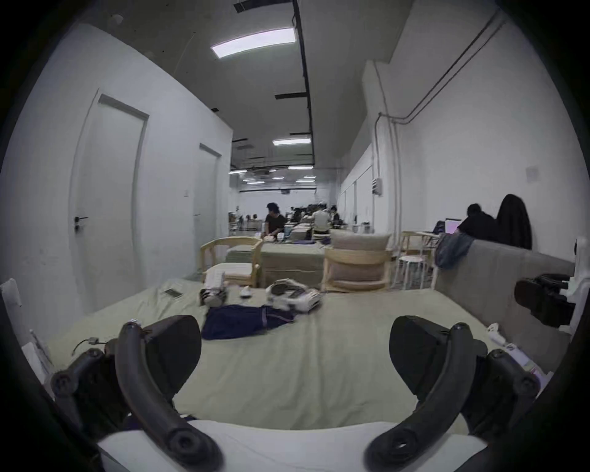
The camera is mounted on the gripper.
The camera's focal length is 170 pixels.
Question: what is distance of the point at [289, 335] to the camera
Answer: About 62 centimetres.

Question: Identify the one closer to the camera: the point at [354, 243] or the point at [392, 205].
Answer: The point at [354, 243], it seems.

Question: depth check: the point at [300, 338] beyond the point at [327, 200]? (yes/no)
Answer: no

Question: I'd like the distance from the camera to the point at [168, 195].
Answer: Somewhere near 199 centimetres.

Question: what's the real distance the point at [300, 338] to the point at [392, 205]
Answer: They're about 368 centimetres apart.

